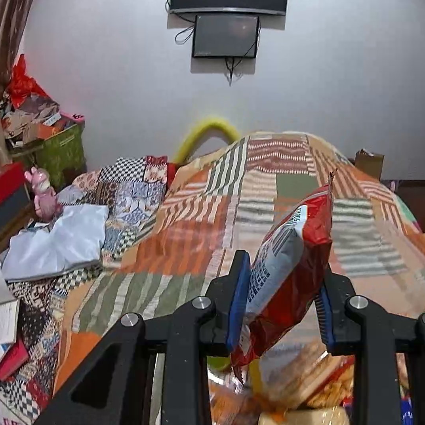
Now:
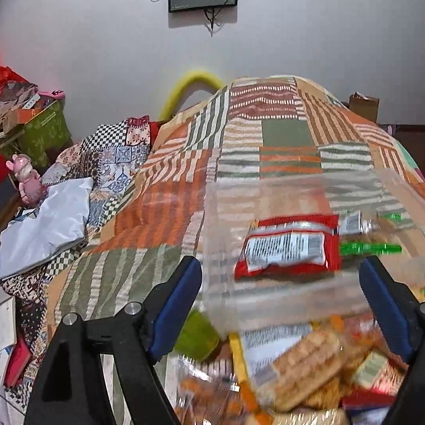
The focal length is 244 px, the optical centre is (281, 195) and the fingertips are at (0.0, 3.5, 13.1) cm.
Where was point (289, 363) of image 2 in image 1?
[295, 366]
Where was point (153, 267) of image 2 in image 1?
[178, 291]
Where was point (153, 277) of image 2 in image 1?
[177, 299]
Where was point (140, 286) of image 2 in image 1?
[166, 305]
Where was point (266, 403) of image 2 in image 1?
[277, 399]
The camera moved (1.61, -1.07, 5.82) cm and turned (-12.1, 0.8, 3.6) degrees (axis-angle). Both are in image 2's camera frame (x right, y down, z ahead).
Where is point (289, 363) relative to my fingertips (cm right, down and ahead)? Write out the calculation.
Match in image 1: (295, 366)
Lens distortion: too large to triangulate
Estimated depth ~ 14.8 cm
Right of the camera ~ 0.6 cm
Down from the camera ~ 12.3 cm
Offset = (right, down, depth) - fingertips = (0.6, 12.3, 14.8) - (0.0, 3.5, 13.1) = (0.6, 8.8, 1.7) cm
Between the fingers? no
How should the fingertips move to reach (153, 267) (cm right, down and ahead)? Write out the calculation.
Match in image 1: (178, 291)
Lens distortion: too large to triangulate
Estimated depth ~ 25.8 cm
Right of the camera ~ -15.7 cm
Down from the camera ~ 8.9 cm
Offset = (right, down, depth) - fingertips = (-15.7, 8.9, 25.8) - (0.0, 3.5, 13.1) = (-15.7, 5.4, 12.7) cm
Between the fingers? no
